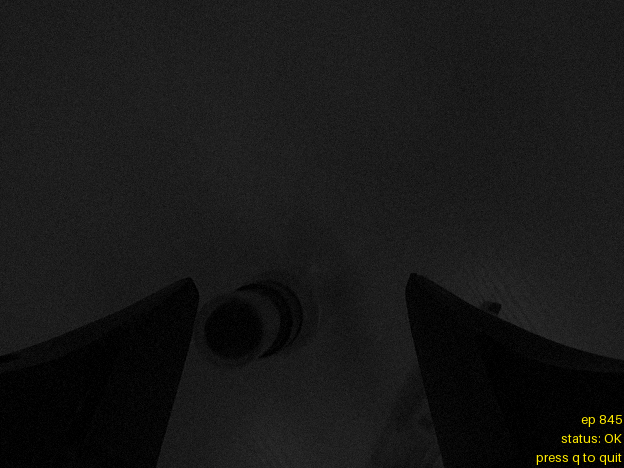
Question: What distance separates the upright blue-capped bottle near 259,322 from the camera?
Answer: 9.5cm

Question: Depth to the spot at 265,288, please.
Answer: 11.8cm

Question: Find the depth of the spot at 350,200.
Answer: 21.7cm

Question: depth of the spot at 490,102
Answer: 21.3cm

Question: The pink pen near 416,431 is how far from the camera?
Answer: 19.4cm

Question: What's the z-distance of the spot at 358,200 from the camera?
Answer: 21.6cm

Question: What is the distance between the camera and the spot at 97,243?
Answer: 23.5cm

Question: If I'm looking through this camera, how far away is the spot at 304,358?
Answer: 21.1cm

